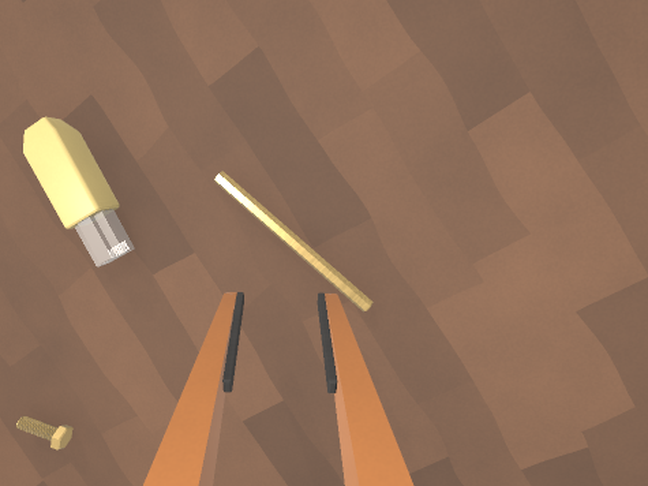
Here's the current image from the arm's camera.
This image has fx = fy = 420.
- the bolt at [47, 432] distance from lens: 0.148 m.
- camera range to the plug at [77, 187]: 0.123 m.
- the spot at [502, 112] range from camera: 0.121 m.
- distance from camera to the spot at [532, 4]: 0.116 m.
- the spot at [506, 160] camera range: 0.123 m.
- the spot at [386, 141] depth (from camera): 0.125 m.
